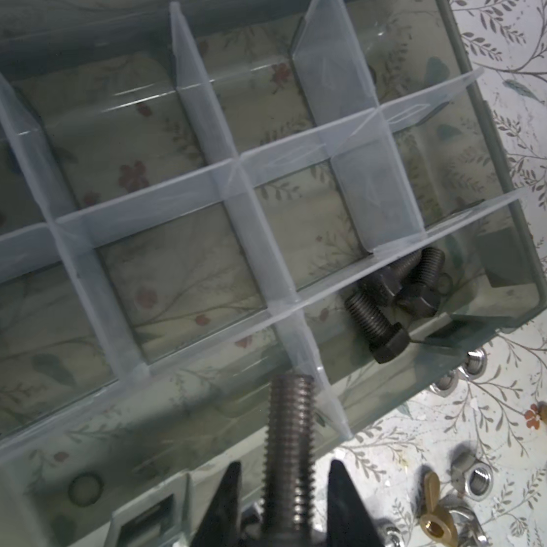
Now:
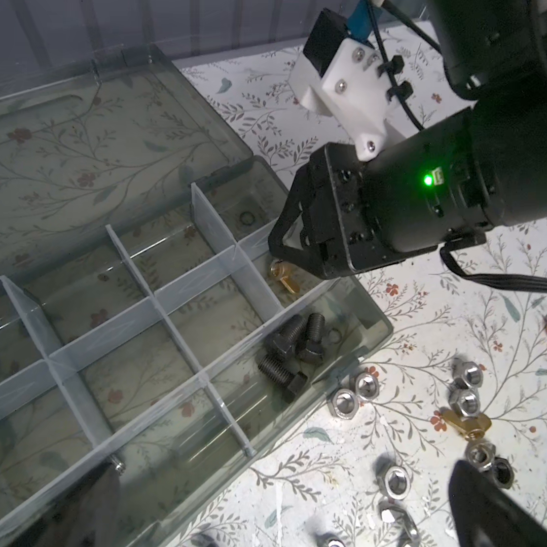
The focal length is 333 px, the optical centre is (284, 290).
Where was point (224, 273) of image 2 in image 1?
[323, 154]
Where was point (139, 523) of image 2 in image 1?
[163, 469]
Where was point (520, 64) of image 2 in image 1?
out of view
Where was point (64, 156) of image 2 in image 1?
out of view
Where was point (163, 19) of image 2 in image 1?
out of view
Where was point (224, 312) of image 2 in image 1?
[311, 214]
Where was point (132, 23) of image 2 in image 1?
out of view
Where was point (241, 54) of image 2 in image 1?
out of view
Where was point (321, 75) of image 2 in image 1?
out of view
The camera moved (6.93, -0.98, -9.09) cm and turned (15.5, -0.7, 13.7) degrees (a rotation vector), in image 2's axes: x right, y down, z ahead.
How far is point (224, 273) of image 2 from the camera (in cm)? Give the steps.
Match in image 1: (323, 154)
Lens distortion: small, but non-square pixels can throw off triangulation
Depth by eye ≈ 29.8 cm
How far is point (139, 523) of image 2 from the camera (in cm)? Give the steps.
Match in image 1: (163, 469)
Lens distortion: small, but non-square pixels can throw off triangulation
Depth by eye ≈ 23.7 cm
